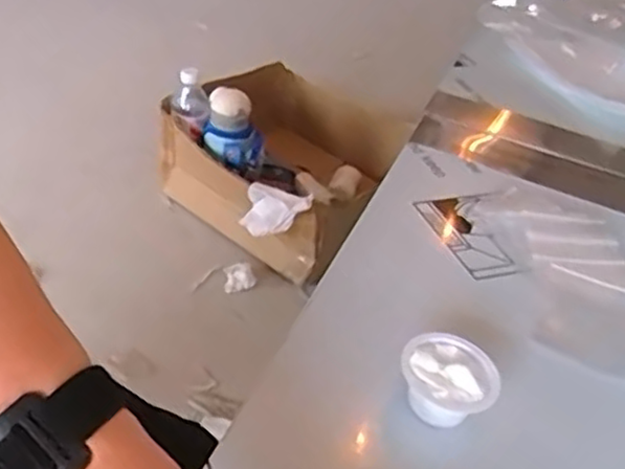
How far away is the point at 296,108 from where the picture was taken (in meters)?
1.41

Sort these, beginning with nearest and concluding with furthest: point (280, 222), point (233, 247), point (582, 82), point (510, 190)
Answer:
point (510, 190) → point (582, 82) → point (280, 222) → point (233, 247)

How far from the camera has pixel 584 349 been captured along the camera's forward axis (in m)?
0.47

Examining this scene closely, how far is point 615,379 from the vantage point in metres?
0.45

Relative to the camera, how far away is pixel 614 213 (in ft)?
1.97

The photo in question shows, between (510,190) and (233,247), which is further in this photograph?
(233,247)

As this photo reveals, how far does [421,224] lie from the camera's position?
55.7 centimetres

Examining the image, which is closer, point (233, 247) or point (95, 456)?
point (95, 456)

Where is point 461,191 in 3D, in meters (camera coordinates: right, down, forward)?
(0.124, -0.037, 0.602)

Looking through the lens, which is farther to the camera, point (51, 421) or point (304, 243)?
point (304, 243)

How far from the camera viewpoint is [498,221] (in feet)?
1.84

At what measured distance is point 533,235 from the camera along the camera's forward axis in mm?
552

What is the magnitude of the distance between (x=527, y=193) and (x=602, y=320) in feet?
0.47

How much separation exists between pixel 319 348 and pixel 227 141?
0.73 meters

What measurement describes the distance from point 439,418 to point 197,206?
870mm

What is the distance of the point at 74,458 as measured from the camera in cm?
25.3

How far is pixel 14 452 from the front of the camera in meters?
0.25

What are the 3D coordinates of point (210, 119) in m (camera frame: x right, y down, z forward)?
(-0.171, -0.192, 1.164)

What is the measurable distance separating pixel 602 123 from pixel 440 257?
331 mm

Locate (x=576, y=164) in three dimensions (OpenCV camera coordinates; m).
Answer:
(0.246, -0.066, 0.675)

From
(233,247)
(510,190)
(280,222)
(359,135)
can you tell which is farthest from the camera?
(359,135)

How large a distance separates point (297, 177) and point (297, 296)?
0.867 feet

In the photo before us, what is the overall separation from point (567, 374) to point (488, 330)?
0.179 feet
